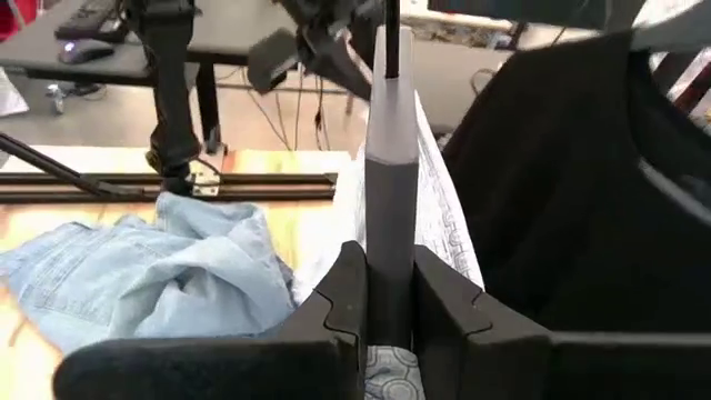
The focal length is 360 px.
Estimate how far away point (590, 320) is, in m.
0.351
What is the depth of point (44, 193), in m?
0.705
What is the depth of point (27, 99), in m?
2.090
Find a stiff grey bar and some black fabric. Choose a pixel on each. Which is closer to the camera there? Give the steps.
Stiff grey bar: pixel (391, 138), depth ≈ 8.3 cm
Black fabric: pixel (593, 249), depth ≈ 34.6 cm
Compare the depths: 8.3 < 34.6
Answer: stiff grey bar
